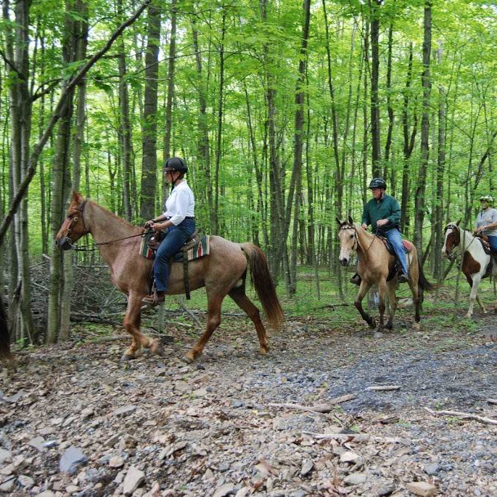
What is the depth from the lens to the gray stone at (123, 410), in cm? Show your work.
Edge pixels: (112, 413), (136, 408)
True size across the line of sight ~ 26.3 cm
Size in the image = sqrt((136 - 112)**2 + (413 - 408)**2) = 25 px
Focal length ~ 450 px
Distance = focal length * true size / size in the image = 450 * 26.3 / 25 = 473.4 cm
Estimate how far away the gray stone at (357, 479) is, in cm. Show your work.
Edge pixels: (343, 481), (367, 476)
True size across the line of sight ~ 17.7 cm
Size in the image = sqrt((367 - 343)**2 + (481 - 476)**2) = 25 px
Distance = focal length * true size / size in the image = 450 * 17.7 / 25 = 318.6 cm
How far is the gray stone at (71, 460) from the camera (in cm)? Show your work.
Edge pixels: (59, 471), (81, 449)
True size across the line of sight ~ 28.6 cm
Size in the image = sqrt((81 - 59)**2 + (471 - 449)**2) = 31 px
Distance = focal length * true size / size in the image = 450 * 28.6 / 31 = 415.2 cm
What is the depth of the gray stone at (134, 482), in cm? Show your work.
Edge pixels: (137, 468), (124, 495)
True size across the line of sight ~ 24.5 cm
Size in the image = sqrt((137 - 124)**2 + (495 - 468)**2) = 30 px
Distance = focal length * true size / size in the image = 450 * 24.5 / 30 = 367.5 cm
